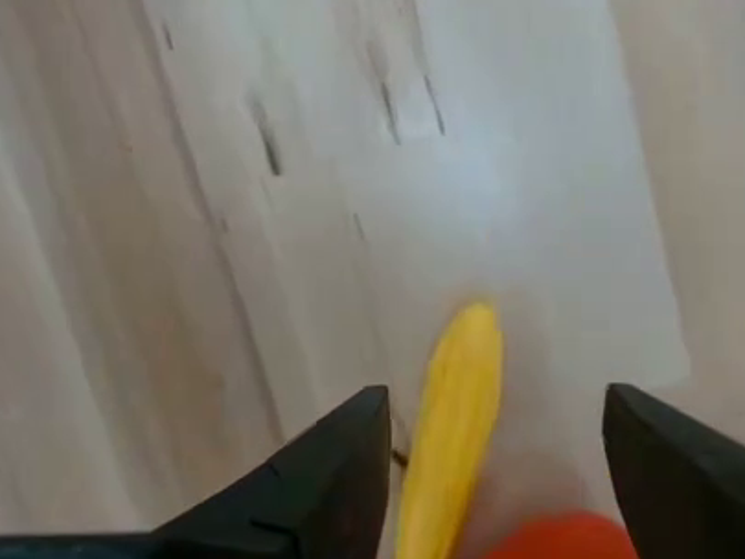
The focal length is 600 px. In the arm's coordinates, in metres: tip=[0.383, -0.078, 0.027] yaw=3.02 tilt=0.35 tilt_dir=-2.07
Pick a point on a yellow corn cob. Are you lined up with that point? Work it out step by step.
Yellow corn cob: at (460, 394)
Spot straight below the gripper: (478, 396)
Error right in the image ≈ -0.004 m
Error up in the image ≈ 0.001 m
Image right, in the arm's axes = (cos(yaw), sin(yaw)) = (cos(3.02), sin(3.02)) = (-0.993, 0.121)
Image up, in the arm's axes = (-sin(yaw), cos(yaw)) = (-0.121, -0.993)
Move = error right × image right + error up × image up = -0.004 × (-0.993, 0.121) + 0.001 × (-0.121, -0.993) = (0.004, -0.001) m
Goal = tip + move = (0.383, -0.078) + (0.004, -0.001) = (0.387, -0.079) m
Distance to move = √(0.004² + (-0.001)²) = 0.004 m
Lined up (within 0.02 m)? 0.004 < 0.02, so yes
